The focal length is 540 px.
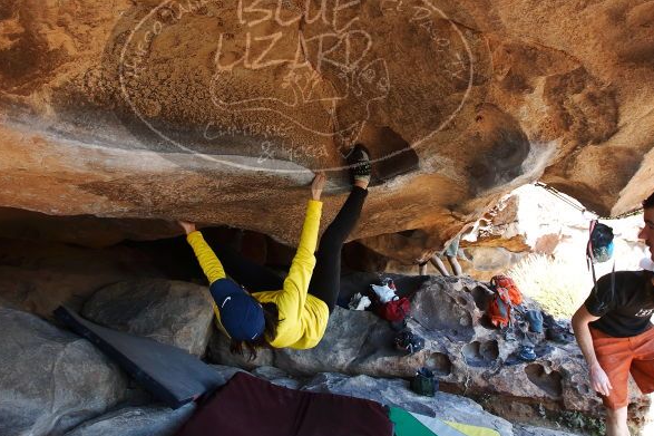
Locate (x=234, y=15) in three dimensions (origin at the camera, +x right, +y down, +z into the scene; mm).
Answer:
(-413, -903, 2322)

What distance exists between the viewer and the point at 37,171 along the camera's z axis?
7.66ft

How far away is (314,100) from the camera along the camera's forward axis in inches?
116

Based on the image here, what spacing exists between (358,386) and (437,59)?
8.48ft

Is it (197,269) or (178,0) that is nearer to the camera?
(178,0)

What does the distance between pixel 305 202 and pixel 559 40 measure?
1747mm

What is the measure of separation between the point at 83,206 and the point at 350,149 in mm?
1553

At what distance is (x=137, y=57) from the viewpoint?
2300 mm

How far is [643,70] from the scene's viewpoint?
251cm

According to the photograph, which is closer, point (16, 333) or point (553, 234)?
point (16, 333)

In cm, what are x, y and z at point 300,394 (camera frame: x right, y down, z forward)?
(-18, 112, 350)

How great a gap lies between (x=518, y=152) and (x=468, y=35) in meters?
0.95

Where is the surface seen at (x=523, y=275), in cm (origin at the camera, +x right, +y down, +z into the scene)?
(489, 143, 1385)

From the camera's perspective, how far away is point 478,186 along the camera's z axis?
3401 millimetres

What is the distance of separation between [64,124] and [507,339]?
3833 mm

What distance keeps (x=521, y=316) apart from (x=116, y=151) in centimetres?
390

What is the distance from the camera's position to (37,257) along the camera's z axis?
167 inches

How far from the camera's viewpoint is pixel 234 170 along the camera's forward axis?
2845mm

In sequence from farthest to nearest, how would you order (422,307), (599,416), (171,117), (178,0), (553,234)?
1. (553,234)
2. (422,307)
3. (599,416)
4. (171,117)
5. (178,0)

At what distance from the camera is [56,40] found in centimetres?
203

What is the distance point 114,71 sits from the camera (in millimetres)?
2292

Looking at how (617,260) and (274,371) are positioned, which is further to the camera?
(617,260)

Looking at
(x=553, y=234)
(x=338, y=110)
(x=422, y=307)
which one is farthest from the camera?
(x=553, y=234)
